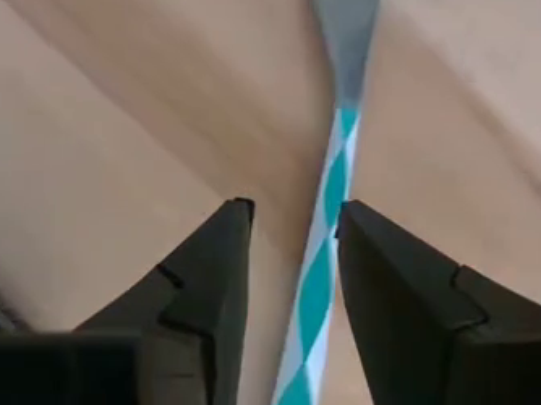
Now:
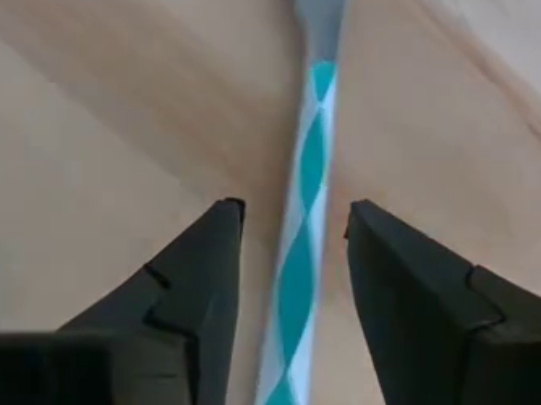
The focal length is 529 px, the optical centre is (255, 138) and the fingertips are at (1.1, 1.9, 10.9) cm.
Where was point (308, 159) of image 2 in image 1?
[332, 184]
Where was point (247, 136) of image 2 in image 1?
[279, 160]
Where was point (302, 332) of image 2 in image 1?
[318, 333]
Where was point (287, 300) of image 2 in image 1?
[307, 305]
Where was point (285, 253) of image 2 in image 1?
[308, 266]
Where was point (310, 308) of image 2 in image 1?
[326, 312]
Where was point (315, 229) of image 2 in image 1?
[333, 244]
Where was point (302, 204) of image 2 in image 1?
[325, 225]
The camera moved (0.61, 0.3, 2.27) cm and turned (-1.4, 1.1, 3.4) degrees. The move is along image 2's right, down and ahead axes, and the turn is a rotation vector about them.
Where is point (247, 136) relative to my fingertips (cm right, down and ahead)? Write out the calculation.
In image 1: (279, 160)
Lens distortion: small
With the camera's turn undone = (279, 160) rotated by (1.4, -1.1, -3.4) degrees = (270, 146)
Disparity in x = 270 − 247 = 23 px
Pixels from centre = 270 − 255 = 15 px
Depth = (focal length × move right − pixels from centre × move ahead) ÷ disparity = (529 × 0.61 − 15 × 2.27) ÷ 23 = (322.69 − 34.05) ÷ 23 = 288.64 ÷ 23 = 12.5 cm
Right of the camera = (x − centre x) × depth ÷ focal length = (247 − 255) × 12.5 ÷ 529 = -0.2 cm
Down from the camera = (y − centre y) × depth ÷ focal length = (136 − 138) × 12.5 ÷ 529 = 0.0 cm
Offset = (right, down, depth) − fingertips = (-0.2, 0.0, 12.5) − (1.1, 1.9, 10.9) = (-1.3, -1.9, 1.6) cm
Between the fingers? no
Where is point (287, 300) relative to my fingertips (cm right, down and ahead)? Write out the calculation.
In image 1: (307, 305)
Lens distortion: small
With the camera's turn undone = (307, 305) rotated by (1.4, -1.1, -3.4) degrees = (306, 288)
Disparity in x = 306 − 287 = 19 px
Pixels from centre = 306 − 255 = 51 px
Depth = (focal length × move right − pixels from centre × move ahead) ÷ disparity = (529 × 0.61 − 51 × 2.27) ÷ 19 = (322.69 − 115.77) ÷ 19 = 206.92 ÷ 19 = 10.9 cm
Right of the camera = (x − centre x) × depth ÷ focal length = (287 − 255) × 10.9 ÷ 529 = 0.7 cm
Down from the camera = (y − centre y) × depth ÷ focal length = (300 − 138) × 10.9 ÷ 529 = 3.3 cm
Offset = (right, down, depth) − fingertips = (0.7, 3.3, 10.9) − (1.1, 1.9, 10.9) = (-0.4, 1.4, 0.0) cm
Between the fingers? maybe
